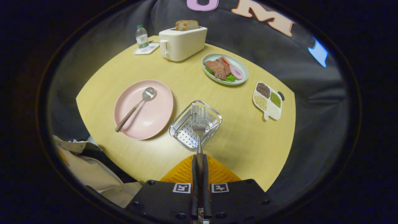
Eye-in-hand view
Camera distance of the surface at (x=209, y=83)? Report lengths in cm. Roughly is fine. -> 35
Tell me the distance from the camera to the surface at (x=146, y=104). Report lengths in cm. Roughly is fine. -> 29
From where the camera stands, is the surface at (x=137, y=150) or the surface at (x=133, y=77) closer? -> surface at (x=137, y=150)
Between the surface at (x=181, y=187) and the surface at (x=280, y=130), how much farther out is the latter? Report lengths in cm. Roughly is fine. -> 25
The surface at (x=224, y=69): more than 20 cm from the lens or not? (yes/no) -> yes
